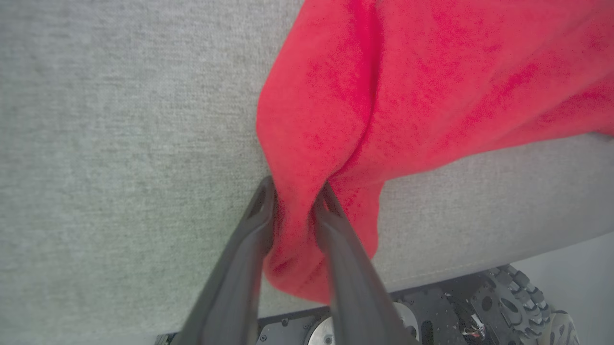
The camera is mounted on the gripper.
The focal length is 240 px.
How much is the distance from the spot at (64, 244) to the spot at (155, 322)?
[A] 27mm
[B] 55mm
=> B
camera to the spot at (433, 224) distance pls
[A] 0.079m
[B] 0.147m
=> B
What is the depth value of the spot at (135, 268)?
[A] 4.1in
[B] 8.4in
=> A
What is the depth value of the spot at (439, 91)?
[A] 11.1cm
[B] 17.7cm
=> A
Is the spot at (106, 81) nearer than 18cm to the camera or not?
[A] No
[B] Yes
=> B
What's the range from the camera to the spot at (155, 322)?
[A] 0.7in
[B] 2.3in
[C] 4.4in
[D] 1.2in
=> C
